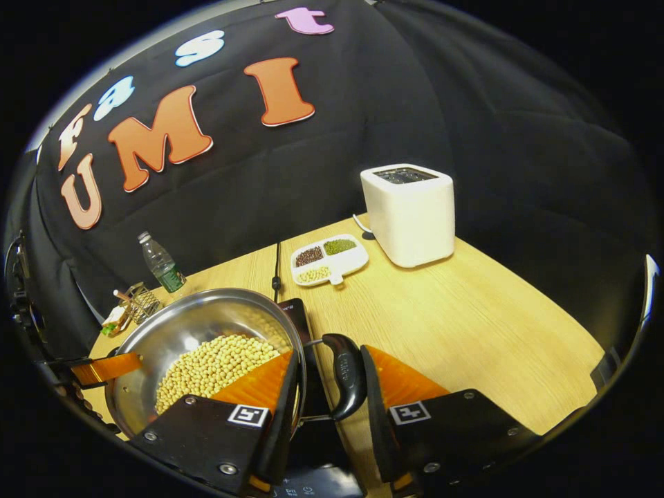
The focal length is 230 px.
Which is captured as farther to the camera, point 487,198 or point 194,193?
point 487,198

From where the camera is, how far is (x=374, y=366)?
0.104m

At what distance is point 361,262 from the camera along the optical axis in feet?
1.271

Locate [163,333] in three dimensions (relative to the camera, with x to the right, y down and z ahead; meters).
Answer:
(-0.220, 0.124, 0.204)

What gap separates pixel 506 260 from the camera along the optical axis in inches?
24.38

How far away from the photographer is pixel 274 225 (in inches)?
24.40

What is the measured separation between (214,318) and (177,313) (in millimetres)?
57

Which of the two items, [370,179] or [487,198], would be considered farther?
[487,198]

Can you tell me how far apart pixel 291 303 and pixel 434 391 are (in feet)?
0.792

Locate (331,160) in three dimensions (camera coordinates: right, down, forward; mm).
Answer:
(0, -281, 573)

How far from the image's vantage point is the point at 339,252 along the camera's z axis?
436 millimetres

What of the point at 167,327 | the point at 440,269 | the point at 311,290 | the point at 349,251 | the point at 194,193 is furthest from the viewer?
the point at 194,193

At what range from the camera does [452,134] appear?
0.587 m

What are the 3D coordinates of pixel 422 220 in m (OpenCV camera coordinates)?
(0.130, -0.046, 0.295)

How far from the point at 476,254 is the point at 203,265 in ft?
2.391

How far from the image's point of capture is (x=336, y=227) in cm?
56.7

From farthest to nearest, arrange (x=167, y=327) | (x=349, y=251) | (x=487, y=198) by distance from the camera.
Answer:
(x=487, y=198) → (x=349, y=251) → (x=167, y=327)

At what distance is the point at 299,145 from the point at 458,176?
56.3 cm

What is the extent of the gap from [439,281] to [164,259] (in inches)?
21.10

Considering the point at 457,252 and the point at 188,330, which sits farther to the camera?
the point at 457,252

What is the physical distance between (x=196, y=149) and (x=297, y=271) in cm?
47.6

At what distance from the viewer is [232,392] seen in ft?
0.248

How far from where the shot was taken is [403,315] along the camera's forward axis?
0.897ft
